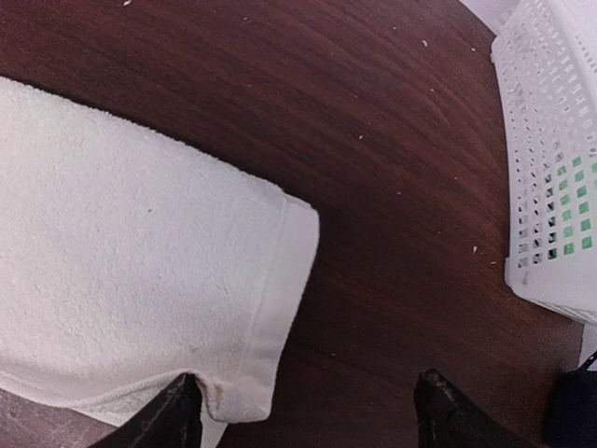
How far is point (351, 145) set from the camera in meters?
0.167

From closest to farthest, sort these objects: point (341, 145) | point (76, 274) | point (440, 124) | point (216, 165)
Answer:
point (76, 274) < point (216, 165) < point (341, 145) < point (440, 124)

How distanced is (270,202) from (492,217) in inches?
6.72

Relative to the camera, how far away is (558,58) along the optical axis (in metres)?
0.162

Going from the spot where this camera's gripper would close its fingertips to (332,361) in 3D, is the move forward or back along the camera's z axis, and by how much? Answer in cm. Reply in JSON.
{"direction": "forward", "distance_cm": 4.4}

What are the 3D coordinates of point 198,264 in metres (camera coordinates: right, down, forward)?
(-0.040, 0.016, 0.114)

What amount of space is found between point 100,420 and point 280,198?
0.122 m

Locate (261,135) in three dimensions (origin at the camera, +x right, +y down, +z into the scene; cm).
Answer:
(-2.0, -4.1, 14.7)

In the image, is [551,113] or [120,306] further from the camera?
[551,113]

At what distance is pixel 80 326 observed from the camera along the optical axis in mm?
95

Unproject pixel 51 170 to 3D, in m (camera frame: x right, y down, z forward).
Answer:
(-0.102, -0.021, 0.099)

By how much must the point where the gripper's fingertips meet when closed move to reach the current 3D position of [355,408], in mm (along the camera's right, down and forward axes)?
(24, 37, 43)

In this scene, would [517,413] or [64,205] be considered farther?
[517,413]

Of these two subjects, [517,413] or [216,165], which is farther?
[517,413]

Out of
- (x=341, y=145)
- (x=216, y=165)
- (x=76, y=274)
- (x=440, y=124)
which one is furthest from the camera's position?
(x=440, y=124)

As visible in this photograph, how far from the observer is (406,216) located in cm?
17.1

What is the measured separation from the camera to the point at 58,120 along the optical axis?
0.103 m

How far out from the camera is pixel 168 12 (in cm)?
14.2

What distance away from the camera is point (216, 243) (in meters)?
0.118

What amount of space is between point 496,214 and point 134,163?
234 mm

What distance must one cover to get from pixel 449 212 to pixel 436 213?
0.042 feet

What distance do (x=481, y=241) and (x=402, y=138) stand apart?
9.0 cm

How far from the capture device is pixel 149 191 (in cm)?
11.2

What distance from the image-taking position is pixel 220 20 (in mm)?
153

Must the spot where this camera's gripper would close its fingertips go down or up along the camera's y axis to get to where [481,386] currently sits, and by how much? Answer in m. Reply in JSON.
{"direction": "down", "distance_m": 0.057}

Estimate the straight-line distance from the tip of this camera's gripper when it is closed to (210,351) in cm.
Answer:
4.2

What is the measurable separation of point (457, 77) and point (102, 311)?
0.292 m
